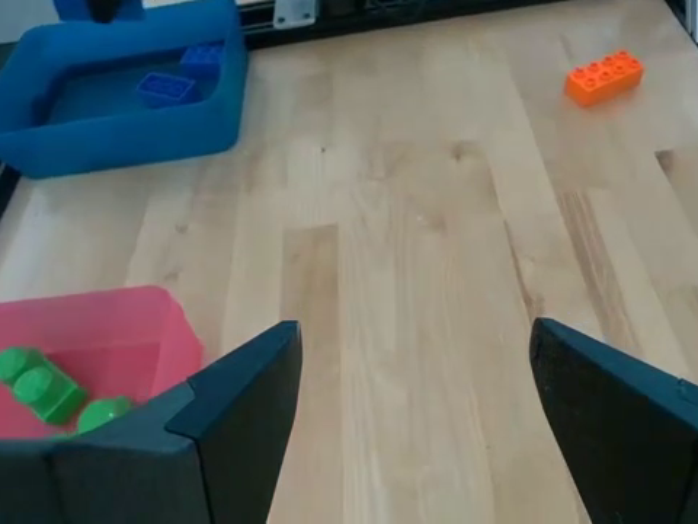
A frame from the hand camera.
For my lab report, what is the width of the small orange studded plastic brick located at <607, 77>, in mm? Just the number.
36
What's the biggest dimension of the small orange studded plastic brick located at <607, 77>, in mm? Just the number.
72
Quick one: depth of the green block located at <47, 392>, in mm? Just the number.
327
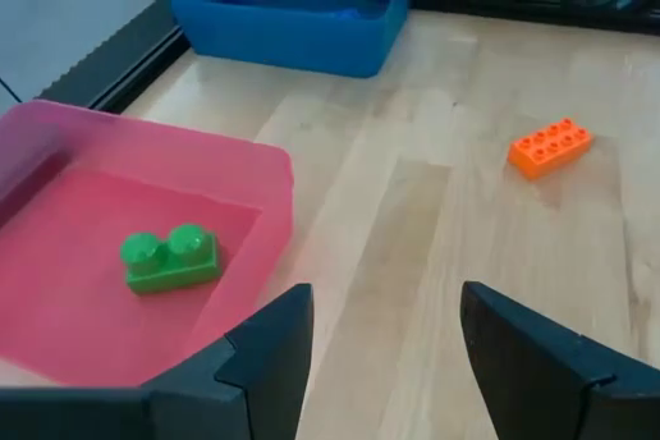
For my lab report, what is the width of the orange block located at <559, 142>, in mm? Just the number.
35
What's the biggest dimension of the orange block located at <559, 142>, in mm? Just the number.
69
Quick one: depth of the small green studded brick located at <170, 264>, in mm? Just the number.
295
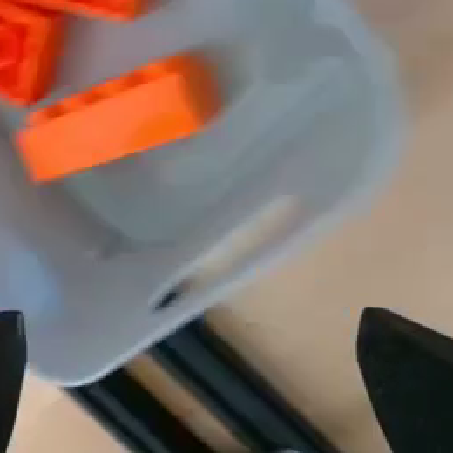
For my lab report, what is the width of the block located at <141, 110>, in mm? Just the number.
24
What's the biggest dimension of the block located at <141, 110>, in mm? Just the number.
73
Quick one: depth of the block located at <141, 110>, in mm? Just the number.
181
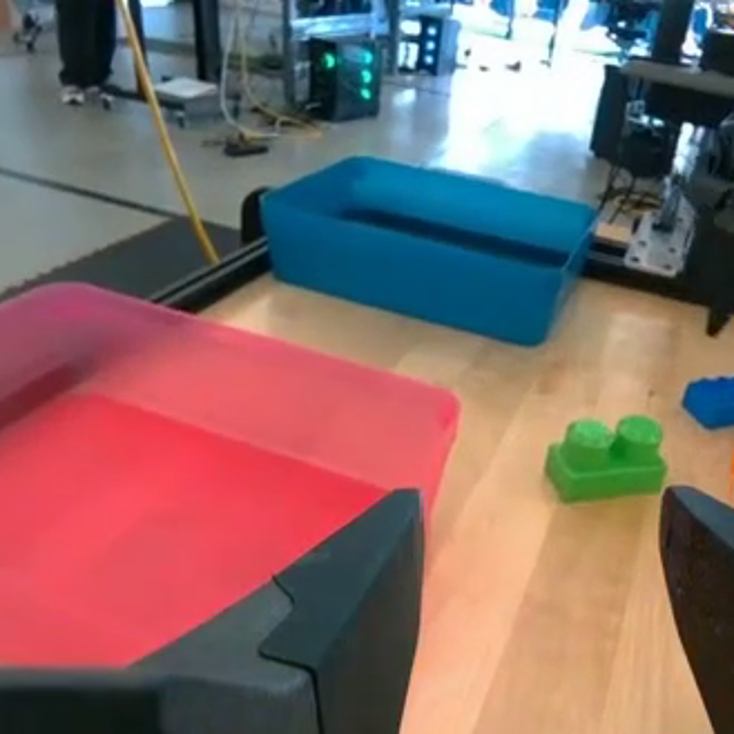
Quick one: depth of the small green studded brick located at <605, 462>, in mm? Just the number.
411
